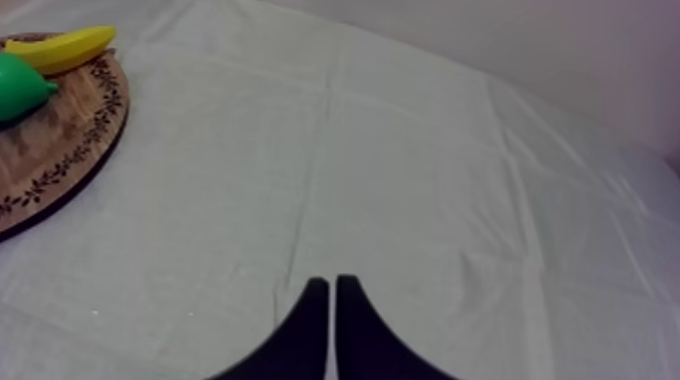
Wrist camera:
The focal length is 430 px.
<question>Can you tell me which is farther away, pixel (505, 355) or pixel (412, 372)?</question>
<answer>pixel (505, 355)</answer>
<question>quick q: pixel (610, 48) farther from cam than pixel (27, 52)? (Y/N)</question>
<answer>Y</answer>
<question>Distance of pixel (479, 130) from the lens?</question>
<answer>49.7 centimeters</answer>
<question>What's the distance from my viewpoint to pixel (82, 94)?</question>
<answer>36.2 centimeters</answer>
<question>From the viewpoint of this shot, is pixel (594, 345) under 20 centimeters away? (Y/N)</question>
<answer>N</answer>
